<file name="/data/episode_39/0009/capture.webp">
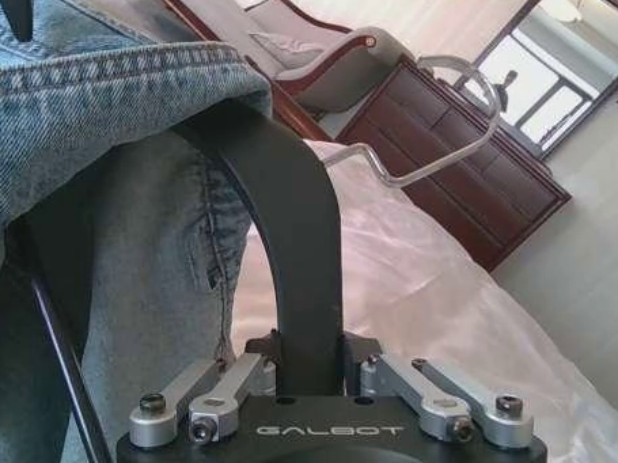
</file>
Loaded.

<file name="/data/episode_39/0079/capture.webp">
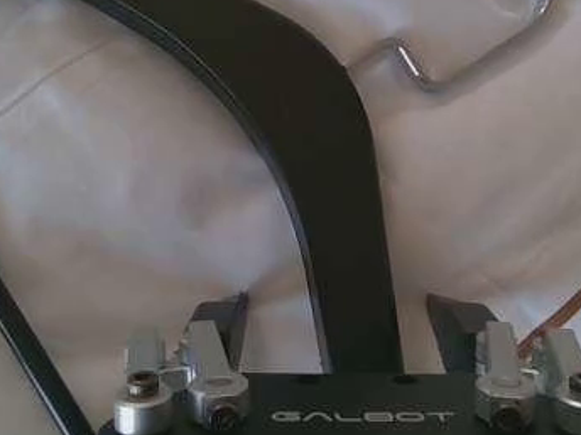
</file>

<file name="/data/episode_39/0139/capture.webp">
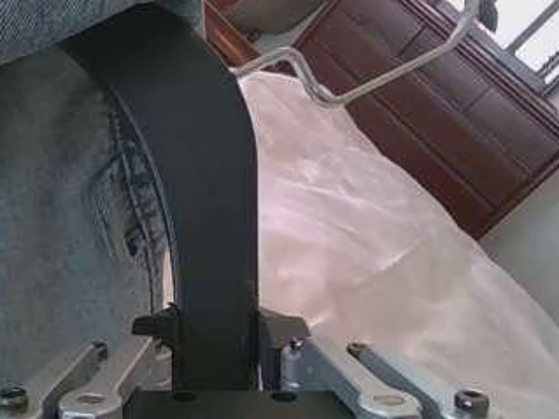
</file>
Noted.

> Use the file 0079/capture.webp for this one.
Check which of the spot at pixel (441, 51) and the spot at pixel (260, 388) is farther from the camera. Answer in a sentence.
That would be the spot at pixel (441, 51).
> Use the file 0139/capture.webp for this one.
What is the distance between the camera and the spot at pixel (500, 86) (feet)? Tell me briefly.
Close to 9.4 ft.
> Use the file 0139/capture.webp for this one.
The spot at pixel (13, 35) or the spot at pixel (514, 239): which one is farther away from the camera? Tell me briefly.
The spot at pixel (514, 239), by depth.
